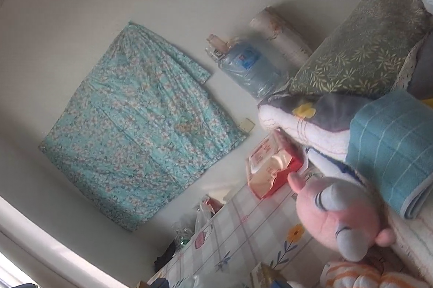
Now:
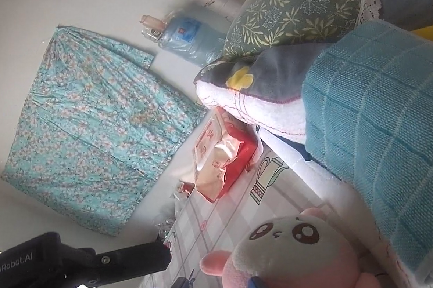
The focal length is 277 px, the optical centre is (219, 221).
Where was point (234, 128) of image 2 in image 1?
[288, 147]
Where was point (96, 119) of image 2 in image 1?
[144, 118]
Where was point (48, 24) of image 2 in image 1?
[121, 16]
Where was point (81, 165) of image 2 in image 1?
[118, 156]
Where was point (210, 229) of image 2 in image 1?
[250, 221]
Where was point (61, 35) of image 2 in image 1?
[131, 31]
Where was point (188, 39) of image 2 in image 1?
[246, 66]
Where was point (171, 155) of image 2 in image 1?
[204, 168]
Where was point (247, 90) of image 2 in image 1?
[309, 119]
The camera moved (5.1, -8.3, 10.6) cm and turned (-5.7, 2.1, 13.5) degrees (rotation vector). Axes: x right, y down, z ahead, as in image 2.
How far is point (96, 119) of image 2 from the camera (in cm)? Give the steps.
Same point in image 1: (144, 118)
Lens distortion: too large to triangulate
Estimated depth ≈ 186.7 cm
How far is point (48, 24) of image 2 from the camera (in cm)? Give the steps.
Same point in image 1: (121, 16)
Lens distortion: too large to triangulate
Estimated depth ≈ 136.0 cm
